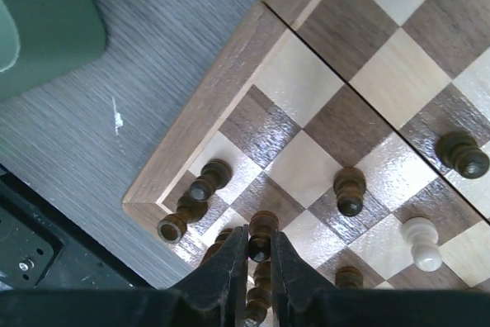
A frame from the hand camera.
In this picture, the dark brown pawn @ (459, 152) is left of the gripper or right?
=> Right
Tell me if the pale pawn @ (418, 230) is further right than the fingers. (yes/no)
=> Yes
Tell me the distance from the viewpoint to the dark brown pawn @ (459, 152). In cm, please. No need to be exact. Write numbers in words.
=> Twelve centimetres
